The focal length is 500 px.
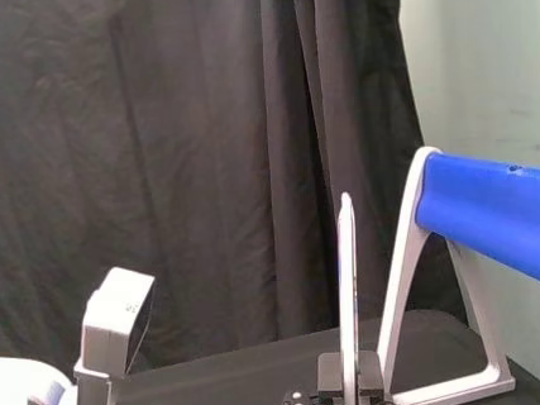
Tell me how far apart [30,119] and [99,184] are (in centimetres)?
22.6

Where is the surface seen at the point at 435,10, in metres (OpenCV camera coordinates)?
(0.387, -0.449, 1.118)

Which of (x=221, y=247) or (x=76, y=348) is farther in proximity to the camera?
(x=76, y=348)

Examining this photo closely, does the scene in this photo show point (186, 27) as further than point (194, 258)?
No

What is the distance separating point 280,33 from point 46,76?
600mm

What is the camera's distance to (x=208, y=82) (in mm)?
1147

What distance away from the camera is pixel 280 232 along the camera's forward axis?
3.476ft

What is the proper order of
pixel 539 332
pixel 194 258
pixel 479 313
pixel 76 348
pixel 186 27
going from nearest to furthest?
pixel 479 313
pixel 539 332
pixel 186 27
pixel 194 258
pixel 76 348

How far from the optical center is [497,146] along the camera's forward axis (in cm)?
97.2

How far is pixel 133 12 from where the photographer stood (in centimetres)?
115.3

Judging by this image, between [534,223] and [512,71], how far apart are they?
0.691 m

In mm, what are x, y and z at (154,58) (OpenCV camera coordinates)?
(-262, -331, 1163)

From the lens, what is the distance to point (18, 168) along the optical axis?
4.214 feet

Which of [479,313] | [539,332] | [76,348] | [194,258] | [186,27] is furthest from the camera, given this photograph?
[76,348]

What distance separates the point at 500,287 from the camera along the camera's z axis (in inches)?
42.24

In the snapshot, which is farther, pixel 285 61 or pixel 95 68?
pixel 95 68

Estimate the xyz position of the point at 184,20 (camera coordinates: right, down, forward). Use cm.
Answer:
(-19.2, -41.0, 113.3)

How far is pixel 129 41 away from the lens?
3.830ft

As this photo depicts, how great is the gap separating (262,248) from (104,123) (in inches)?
19.04

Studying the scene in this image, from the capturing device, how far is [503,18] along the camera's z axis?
2.887 feet

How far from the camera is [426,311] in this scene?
2.450 feet

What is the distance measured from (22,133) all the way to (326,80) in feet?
2.632

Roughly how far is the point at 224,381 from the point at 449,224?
38.8 cm
